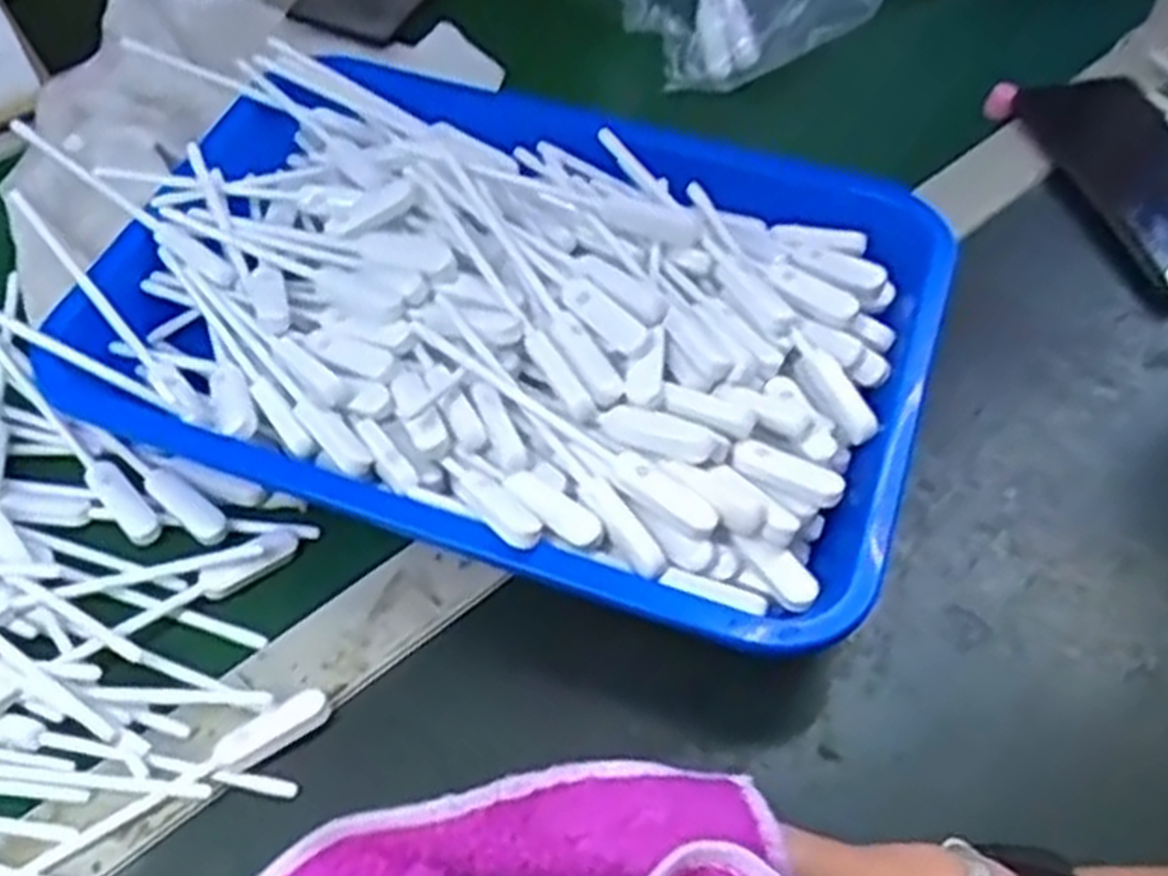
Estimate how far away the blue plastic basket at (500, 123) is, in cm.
53.0
